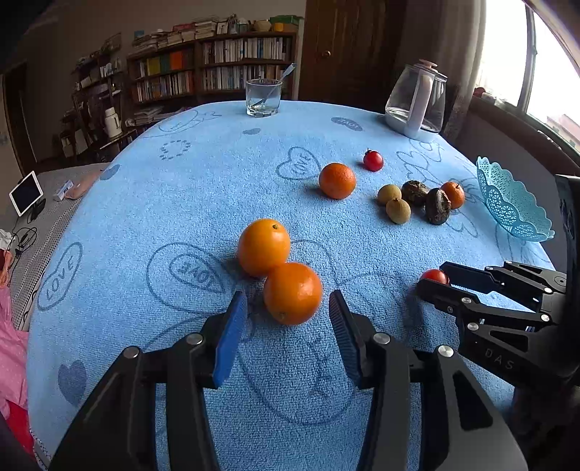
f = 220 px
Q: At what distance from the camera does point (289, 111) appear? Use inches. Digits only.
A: 17.2
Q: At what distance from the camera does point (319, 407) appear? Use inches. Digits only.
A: 3.9
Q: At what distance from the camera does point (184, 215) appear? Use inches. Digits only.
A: 7.7
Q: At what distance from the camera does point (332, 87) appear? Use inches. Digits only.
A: 63.5
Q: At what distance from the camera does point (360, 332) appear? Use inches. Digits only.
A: 3.2
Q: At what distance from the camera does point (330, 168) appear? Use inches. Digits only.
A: 8.5
